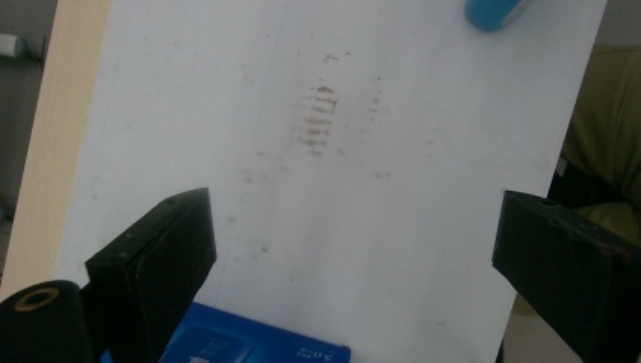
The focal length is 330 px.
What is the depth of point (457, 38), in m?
0.324
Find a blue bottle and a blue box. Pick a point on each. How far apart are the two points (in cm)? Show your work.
Blue bottle: at (490, 14), depth ~ 29.4 cm
Blue box: at (219, 336), depth ~ 31.4 cm
Difference in the image plane ~ 39.1 cm
Depth difference = 31.4 - 29.4 = 2.0 cm
Total distance = sqrt(difference in the image plane**2 + depth difference**2) = sqrt(39.1**2 + 2.0**2) = 39.2 cm
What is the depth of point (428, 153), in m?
0.330
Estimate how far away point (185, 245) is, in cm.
7.9
